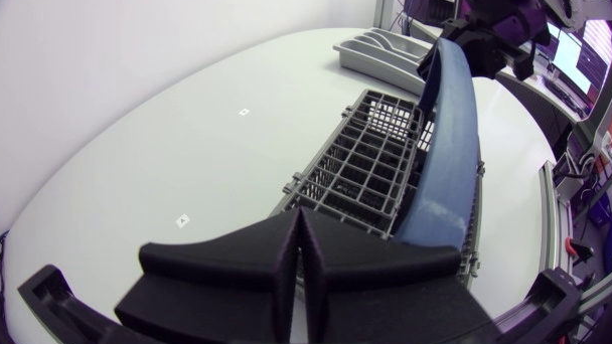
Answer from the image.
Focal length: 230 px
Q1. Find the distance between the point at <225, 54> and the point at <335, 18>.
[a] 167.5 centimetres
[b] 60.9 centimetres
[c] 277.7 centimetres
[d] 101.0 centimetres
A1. b

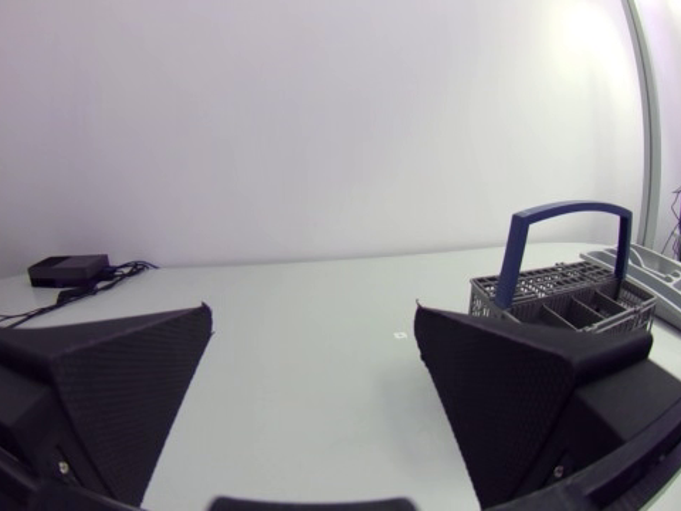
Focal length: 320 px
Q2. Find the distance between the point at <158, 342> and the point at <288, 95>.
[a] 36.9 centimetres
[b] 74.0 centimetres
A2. b

